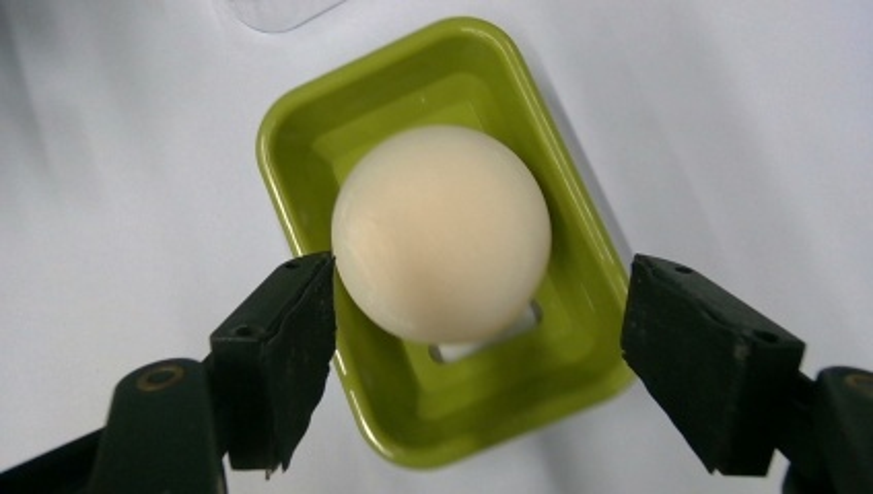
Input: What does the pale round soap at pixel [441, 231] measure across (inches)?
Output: 2.5 inches
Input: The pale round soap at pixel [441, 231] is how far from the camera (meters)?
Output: 0.128 meters
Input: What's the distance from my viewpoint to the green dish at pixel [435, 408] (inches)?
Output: 6.0 inches
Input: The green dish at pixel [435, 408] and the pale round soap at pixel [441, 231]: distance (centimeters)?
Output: 6.5 centimeters
